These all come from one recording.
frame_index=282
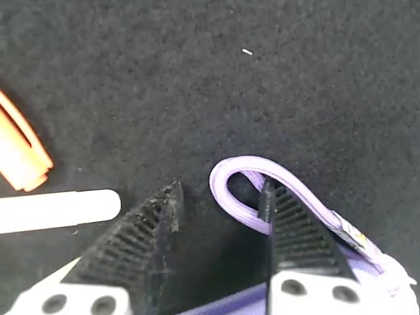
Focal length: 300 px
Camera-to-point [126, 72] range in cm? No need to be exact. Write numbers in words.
Twelve centimetres
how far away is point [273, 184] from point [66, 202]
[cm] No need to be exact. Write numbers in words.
Nine centimetres
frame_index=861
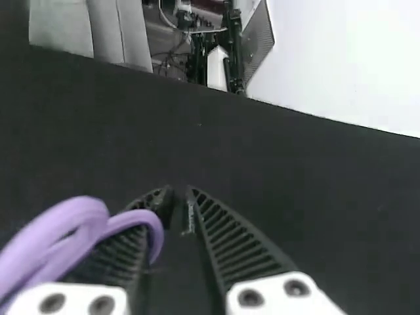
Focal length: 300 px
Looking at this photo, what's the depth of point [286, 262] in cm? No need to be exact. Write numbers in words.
Nine centimetres
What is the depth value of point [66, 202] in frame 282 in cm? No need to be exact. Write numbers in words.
Thirteen centimetres
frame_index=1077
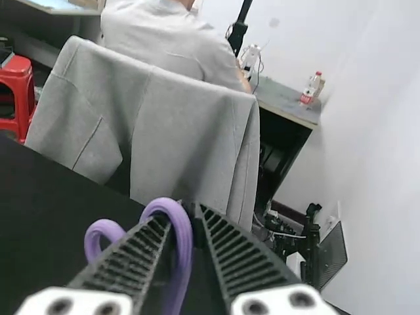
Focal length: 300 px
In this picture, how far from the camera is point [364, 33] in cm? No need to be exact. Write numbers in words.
One hundred sixty-six centimetres
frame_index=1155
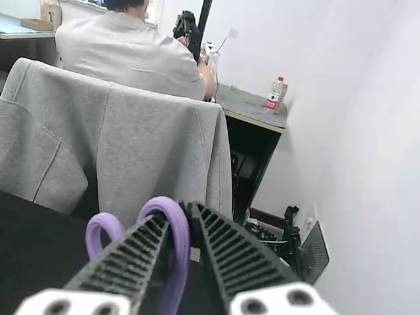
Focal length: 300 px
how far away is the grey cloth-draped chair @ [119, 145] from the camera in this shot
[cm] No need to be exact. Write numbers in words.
Sixty-seven centimetres
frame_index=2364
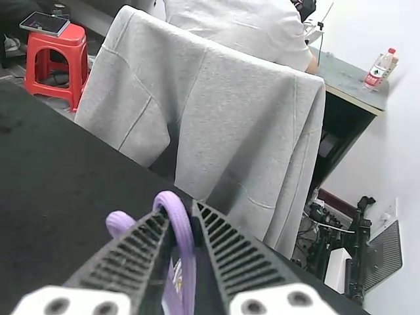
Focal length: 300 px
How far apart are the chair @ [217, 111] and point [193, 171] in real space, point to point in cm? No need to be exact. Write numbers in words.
Seventeen centimetres
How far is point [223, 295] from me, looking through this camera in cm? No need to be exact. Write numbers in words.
Eight centimetres
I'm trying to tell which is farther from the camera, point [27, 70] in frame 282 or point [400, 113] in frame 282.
Point [400, 113] in frame 282
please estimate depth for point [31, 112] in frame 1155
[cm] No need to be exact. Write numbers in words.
Sixty-three centimetres
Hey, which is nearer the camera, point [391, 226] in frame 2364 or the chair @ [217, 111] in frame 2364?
The chair @ [217, 111] in frame 2364
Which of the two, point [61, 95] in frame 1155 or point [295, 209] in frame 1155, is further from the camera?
Point [295, 209] in frame 1155
